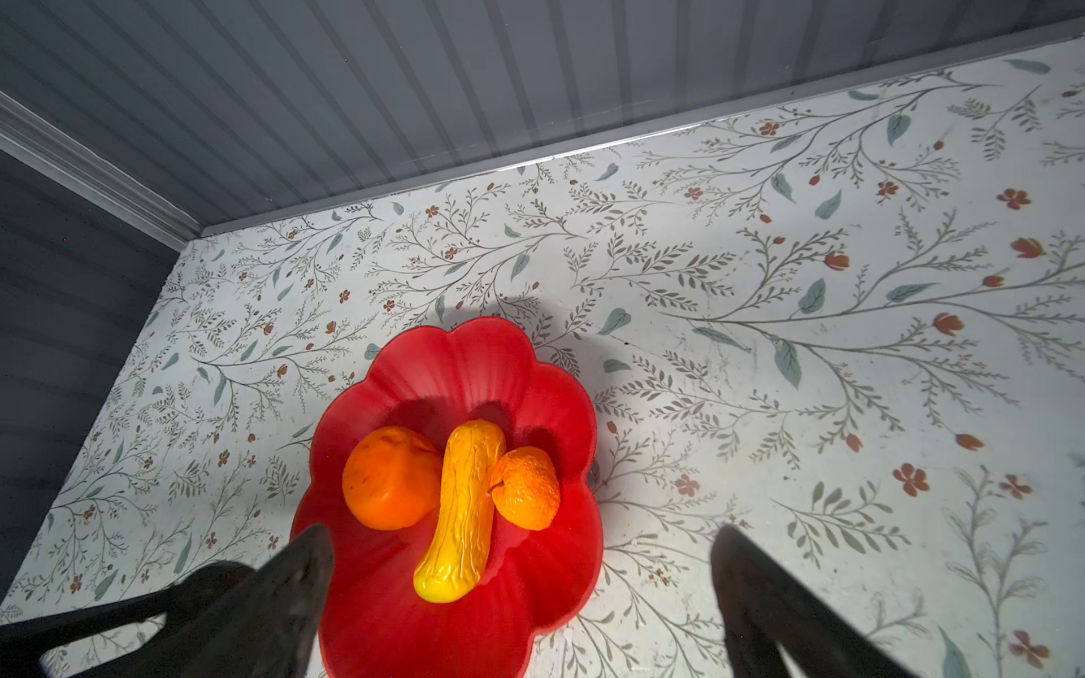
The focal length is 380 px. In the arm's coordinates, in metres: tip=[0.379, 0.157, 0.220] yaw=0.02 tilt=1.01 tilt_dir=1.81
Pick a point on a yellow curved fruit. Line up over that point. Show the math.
Yellow curved fruit: at (450, 570)
Where the gripper would land: (605, 553)
Offset right in the picture ≈ -0.106 m
Offset up in the picture ≈ -0.009 m
Picture right, in the arm's axes = (cos(yaw), sin(yaw)) = (cos(0.02), sin(0.02)) = (1.000, 0.020)
Picture up, in the arm's axes = (-sin(yaw), cos(yaw)) = (-0.020, 1.000)
Move = offset right * picture right + offset up * picture up = -0.106 * (1.000, 0.020) + (-0.009) * (-0.020, 1.000) = (-0.106, -0.011) m
Goal = tip + move = (0.379, 0.157) + (-0.106, -0.011) = (0.273, 0.146) m
Distance to move = sqrt((-0.106)^2 + (-0.011)^2) = 0.107 m
Lined up before the move (within 0.02 m)? 0.107 >= 0.02, so no
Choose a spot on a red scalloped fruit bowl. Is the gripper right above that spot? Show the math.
Red scalloped fruit bowl: at (442, 379)
Where the gripper would land: (605, 553)
Offset right in the picture ≈ -0.135 m
Offset up in the picture ≈ 0.131 m
Picture right, in the arm's axes = (cos(yaw), sin(yaw)) = (cos(0.02), sin(0.02)) = (1.000, 0.020)
Picture up, in the arm's axes = (-sin(yaw), cos(yaw)) = (-0.020, 1.000)
Move = offset right * picture right + offset up * picture up = -0.135 * (1.000, 0.020) + 0.131 * (-0.020, 1.000) = (-0.138, 0.128) m
Goal = tip + move = (0.379, 0.157) + (-0.138, 0.128) = (0.241, 0.285) m
Distance to move = sqrt((-0.138)^2 + 0.128^2) = 0.188 m
Lined up (within 0.02 m)? 0.188 >= 0.02, so no
